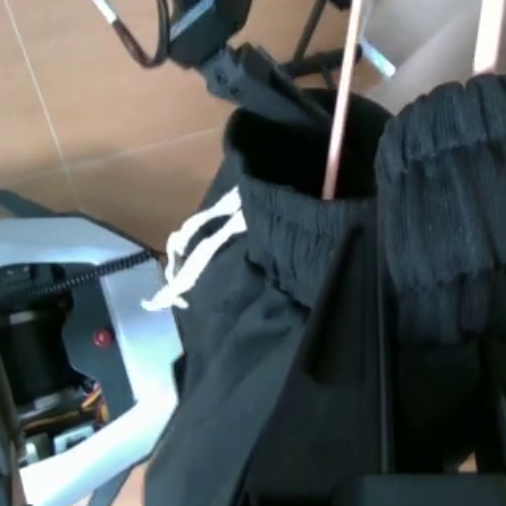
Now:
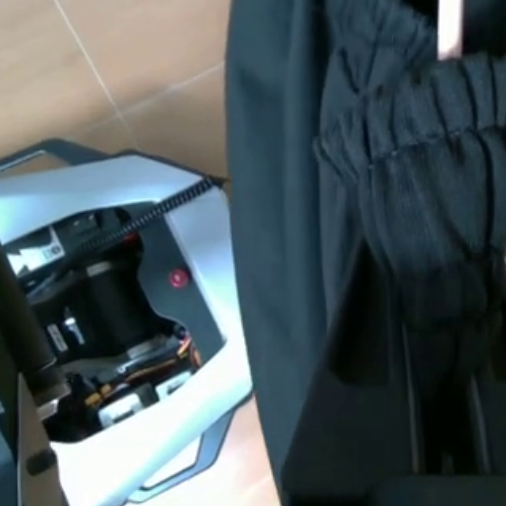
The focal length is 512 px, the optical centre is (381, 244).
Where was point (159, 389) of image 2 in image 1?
[57, 441]
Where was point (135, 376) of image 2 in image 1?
[34, 425]
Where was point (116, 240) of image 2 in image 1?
[47, 294]
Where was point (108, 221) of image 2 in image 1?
[42, 275]
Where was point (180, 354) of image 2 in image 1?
[84, 407]
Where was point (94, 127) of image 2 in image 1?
[37, 176]
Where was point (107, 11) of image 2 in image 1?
[73, 73]
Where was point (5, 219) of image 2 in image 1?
out of view
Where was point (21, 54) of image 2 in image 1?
out of view
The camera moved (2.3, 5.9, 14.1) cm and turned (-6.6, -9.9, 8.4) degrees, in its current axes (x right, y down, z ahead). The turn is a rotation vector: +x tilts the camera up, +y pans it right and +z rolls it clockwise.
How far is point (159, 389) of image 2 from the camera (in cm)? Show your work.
In image 1: (57, 441)
Lens distortion: too large to triangulate
Depth by eye ≈ 90.3 cm
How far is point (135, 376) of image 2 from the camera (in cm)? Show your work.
In image 1: (34, 425)
Lens distortion: too large to triangulate
Depth by eye ≈ 92.8 cm
